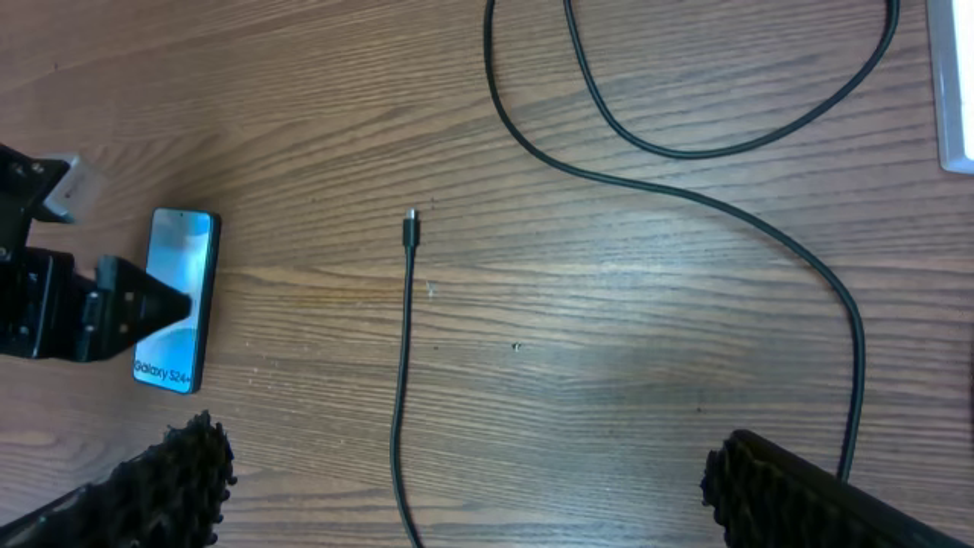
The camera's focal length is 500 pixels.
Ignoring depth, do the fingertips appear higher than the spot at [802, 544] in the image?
yes

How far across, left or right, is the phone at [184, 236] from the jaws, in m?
0.259 m left

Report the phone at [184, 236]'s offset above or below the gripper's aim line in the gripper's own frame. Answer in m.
0.077 m down

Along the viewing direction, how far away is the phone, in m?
approx. 0.423 m

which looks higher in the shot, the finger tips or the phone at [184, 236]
the phone at [184, 236]

